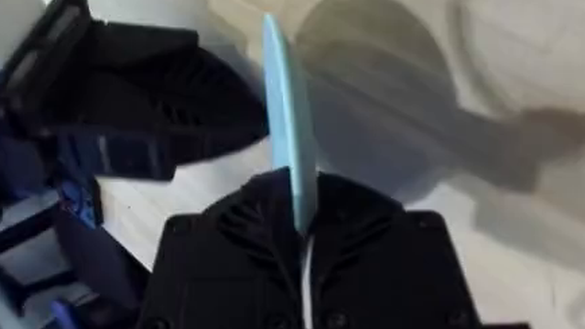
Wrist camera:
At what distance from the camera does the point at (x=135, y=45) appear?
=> 26.3 centimeters.
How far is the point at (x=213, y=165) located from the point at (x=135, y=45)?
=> 11.8 centimeters.
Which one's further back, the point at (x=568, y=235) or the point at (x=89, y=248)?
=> The point at (x=89, y=248).
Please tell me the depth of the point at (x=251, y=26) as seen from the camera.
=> 27.1 centimeters.
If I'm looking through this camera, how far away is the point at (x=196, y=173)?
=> 37.9 centimeters.
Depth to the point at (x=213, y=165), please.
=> 35.8 centimeters.
